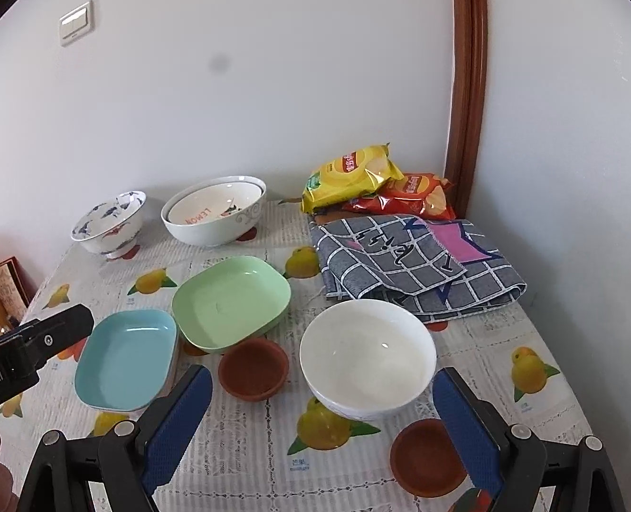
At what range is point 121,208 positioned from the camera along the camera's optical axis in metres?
0.547

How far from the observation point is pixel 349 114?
1.832 feet

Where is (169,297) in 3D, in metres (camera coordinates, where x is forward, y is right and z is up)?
(0.394, -0.218, -0.056)

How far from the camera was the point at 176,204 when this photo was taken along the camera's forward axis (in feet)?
1.693

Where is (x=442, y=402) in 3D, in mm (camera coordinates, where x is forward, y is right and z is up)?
(92, 48, -54)

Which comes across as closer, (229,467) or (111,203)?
(229,467)

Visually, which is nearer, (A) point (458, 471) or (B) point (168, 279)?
(A) point (458, 471)

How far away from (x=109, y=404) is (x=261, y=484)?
0.663 feet

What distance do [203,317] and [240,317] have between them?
0.052 meters

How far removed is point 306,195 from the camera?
1.684ft

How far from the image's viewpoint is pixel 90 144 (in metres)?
0.479

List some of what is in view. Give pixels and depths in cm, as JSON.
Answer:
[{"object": "white bowl", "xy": [367, 357], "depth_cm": 28.6}]

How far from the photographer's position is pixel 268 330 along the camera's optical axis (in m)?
0.320

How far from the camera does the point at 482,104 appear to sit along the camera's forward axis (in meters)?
0.497

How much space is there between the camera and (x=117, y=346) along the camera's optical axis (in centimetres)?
30.8

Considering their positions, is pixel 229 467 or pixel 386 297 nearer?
pixel 229 467

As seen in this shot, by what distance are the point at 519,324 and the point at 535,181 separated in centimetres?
27.8

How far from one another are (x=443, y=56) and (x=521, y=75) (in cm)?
18.6
